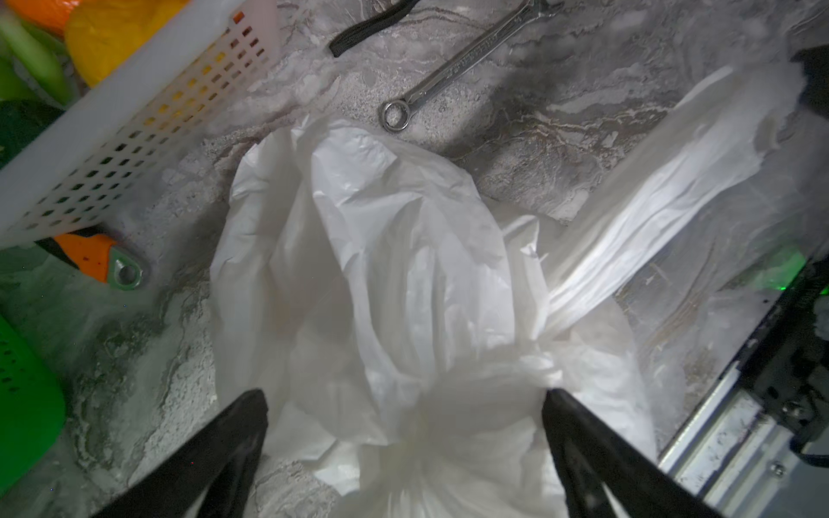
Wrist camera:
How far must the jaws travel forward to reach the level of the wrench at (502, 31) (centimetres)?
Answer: 22.0 centimetres
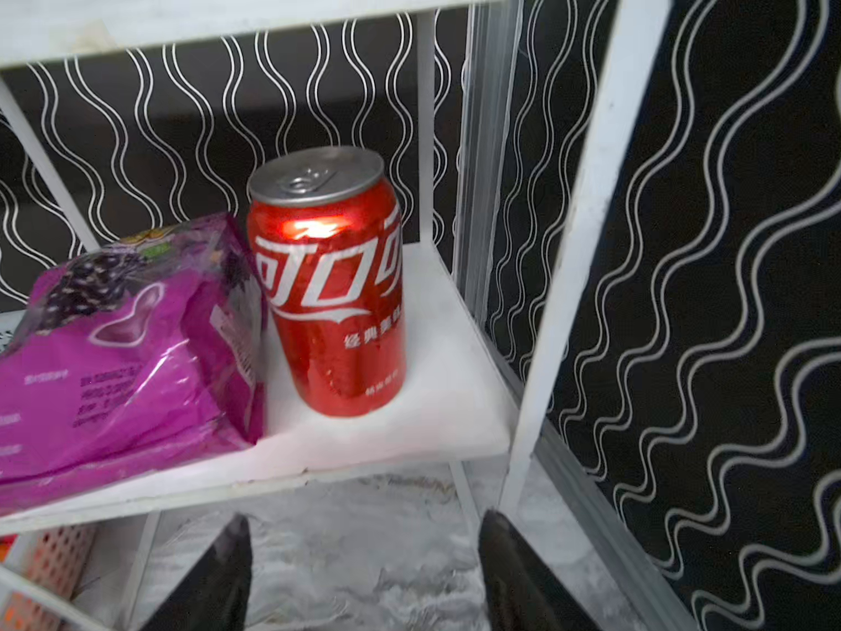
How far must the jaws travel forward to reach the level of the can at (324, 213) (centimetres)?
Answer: 7.7 centimetres
